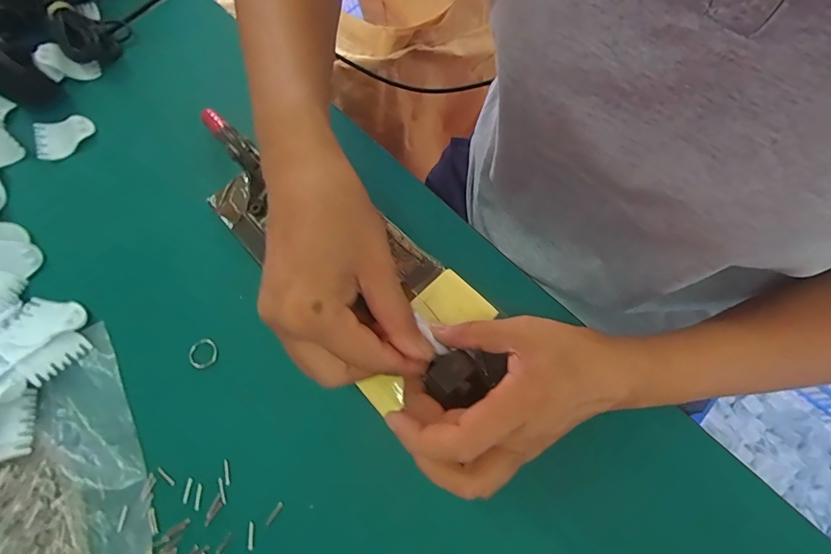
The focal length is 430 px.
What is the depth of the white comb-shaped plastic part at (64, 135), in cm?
38.7
